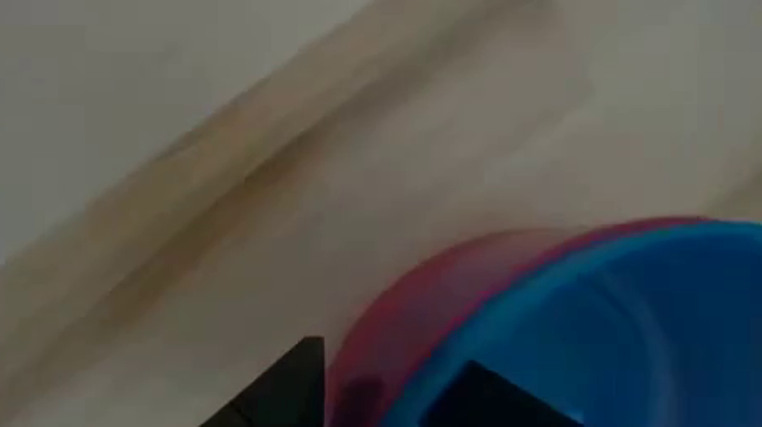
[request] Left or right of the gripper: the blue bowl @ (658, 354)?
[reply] Relative to the gripper, the blue bowl @ (658, 354) is on the right.
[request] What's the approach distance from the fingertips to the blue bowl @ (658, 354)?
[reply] In the pointing direction, the distance still to close between the jaws and the blue bowl @ (658, 354) is 2.8 centimetres.
